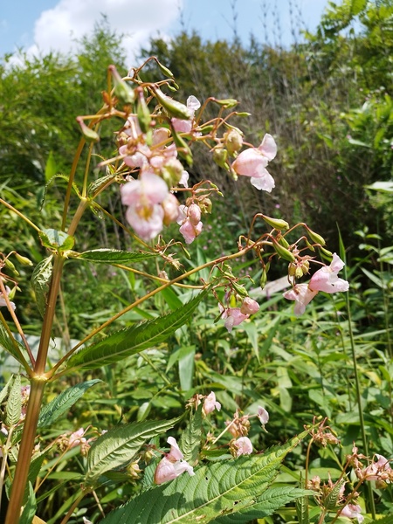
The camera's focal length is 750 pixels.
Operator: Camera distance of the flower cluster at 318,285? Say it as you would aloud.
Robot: fifty centimetres
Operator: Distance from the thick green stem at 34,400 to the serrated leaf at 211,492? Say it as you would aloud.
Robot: twelve centimetres
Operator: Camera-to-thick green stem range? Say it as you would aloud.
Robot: forty-three centimetres
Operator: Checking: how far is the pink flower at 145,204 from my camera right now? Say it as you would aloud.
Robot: thirty-seven centimetres
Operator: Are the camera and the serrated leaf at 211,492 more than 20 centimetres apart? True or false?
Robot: true
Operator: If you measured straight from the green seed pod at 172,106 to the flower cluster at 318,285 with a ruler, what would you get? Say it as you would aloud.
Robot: eighteen centimetres
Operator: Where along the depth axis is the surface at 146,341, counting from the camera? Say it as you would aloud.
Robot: forty-three centimetres
